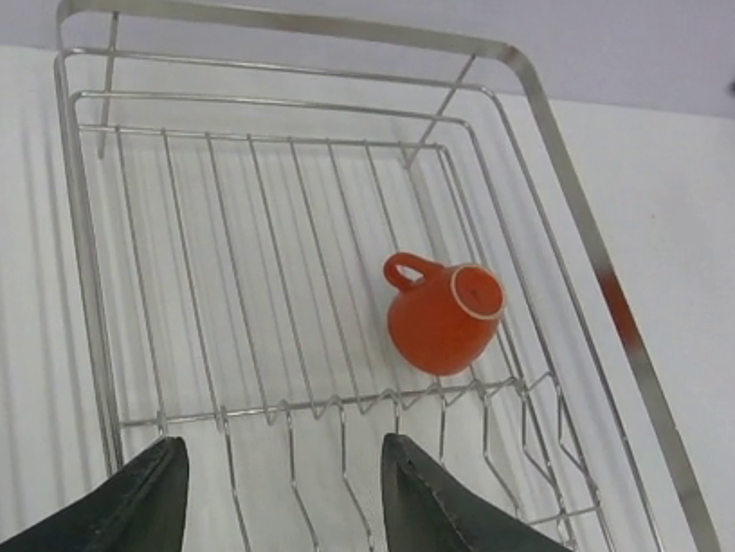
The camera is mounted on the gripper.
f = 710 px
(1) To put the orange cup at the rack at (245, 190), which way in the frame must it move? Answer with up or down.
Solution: up
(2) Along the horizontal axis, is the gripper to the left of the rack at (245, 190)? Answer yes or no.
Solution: no
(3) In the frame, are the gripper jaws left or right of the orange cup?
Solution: left
